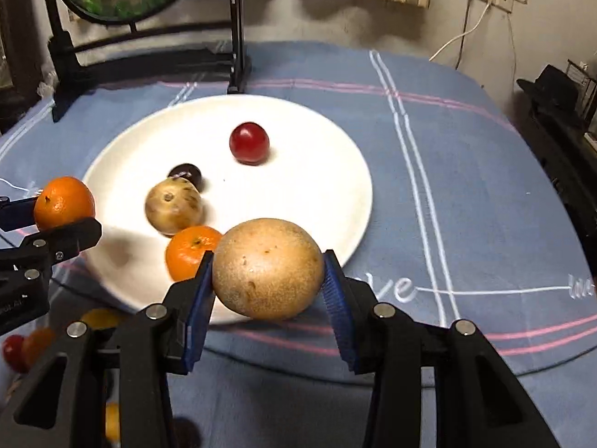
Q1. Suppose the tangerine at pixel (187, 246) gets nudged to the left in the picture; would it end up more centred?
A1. no

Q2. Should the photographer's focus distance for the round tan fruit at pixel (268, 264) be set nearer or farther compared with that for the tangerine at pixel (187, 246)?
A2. nearer

